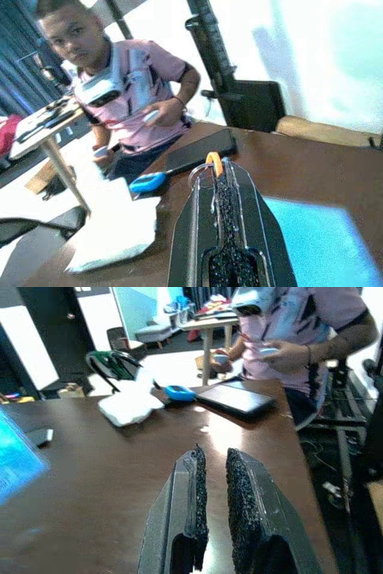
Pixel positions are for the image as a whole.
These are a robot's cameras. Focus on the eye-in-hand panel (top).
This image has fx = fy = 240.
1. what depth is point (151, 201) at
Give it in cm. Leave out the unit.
41.0
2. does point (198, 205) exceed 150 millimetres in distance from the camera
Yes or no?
No.
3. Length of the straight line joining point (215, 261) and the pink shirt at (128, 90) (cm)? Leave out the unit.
90.9
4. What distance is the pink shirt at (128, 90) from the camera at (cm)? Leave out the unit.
91.0
